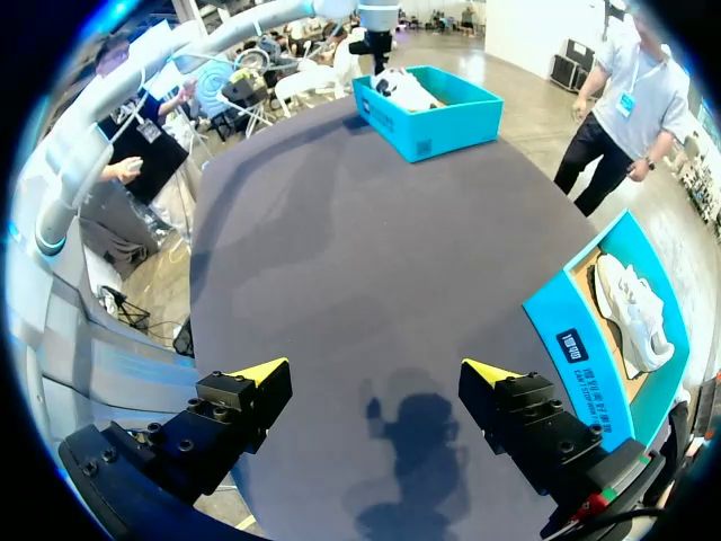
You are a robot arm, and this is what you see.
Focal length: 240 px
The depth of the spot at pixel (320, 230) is 0.48 metres.
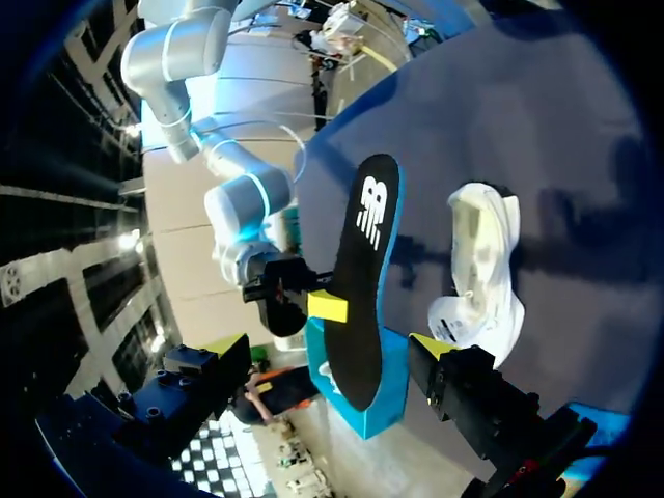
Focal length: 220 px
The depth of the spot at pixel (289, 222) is 1.79 metres.
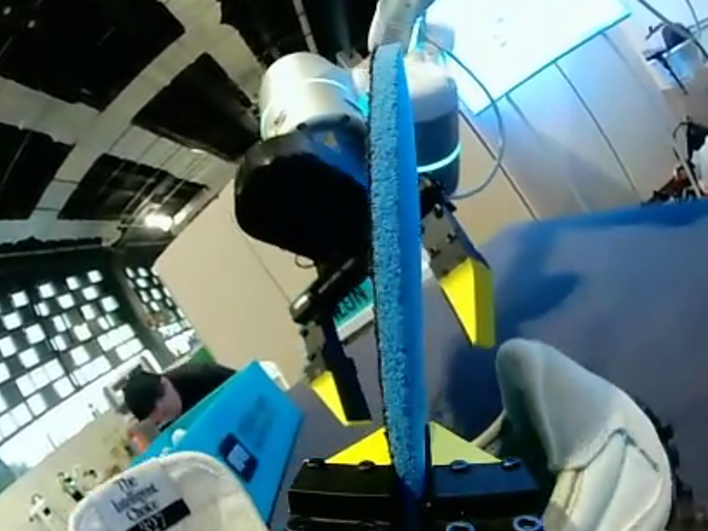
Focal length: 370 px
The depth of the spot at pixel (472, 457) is 0.08 metres.
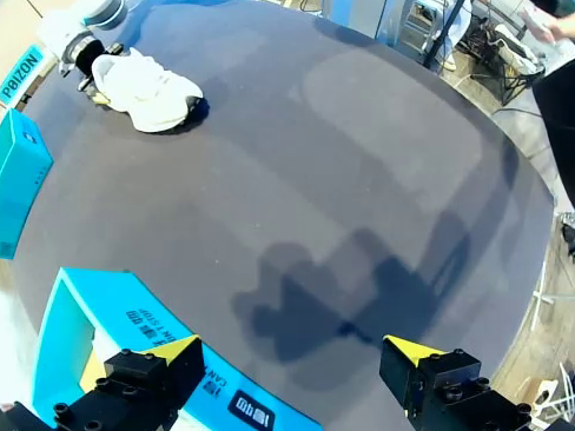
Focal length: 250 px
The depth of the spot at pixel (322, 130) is 0.36 metres.
